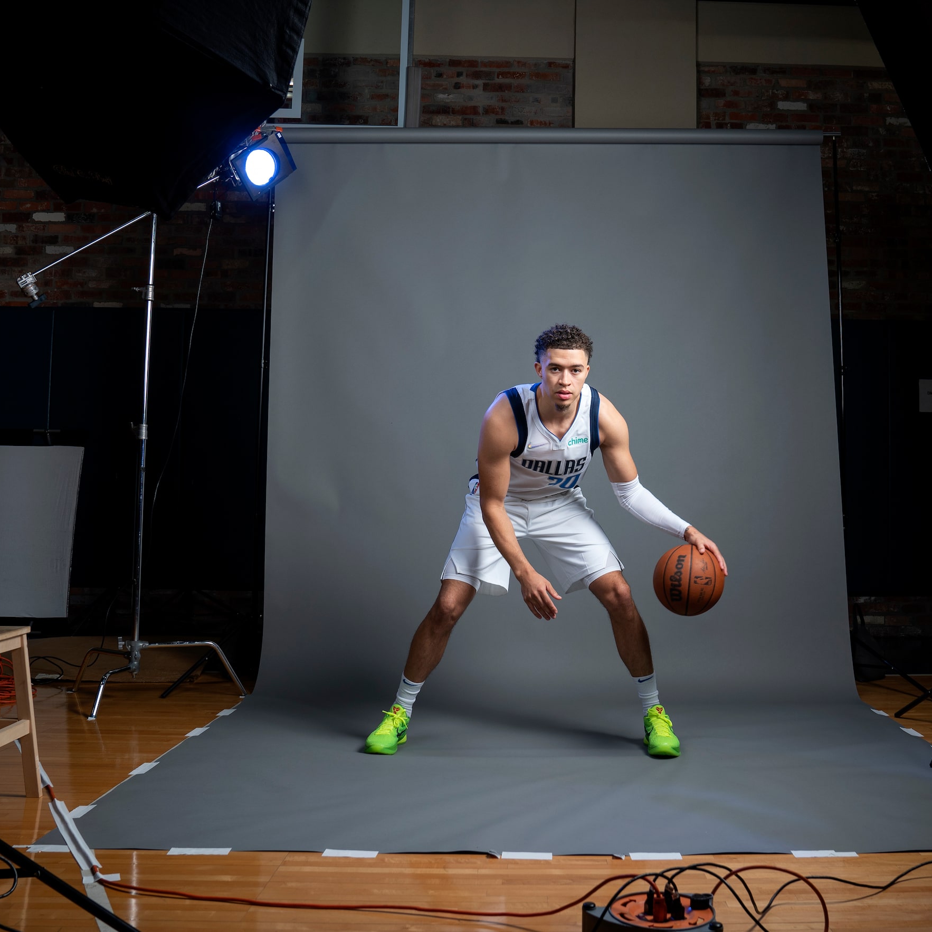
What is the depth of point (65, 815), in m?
2.250
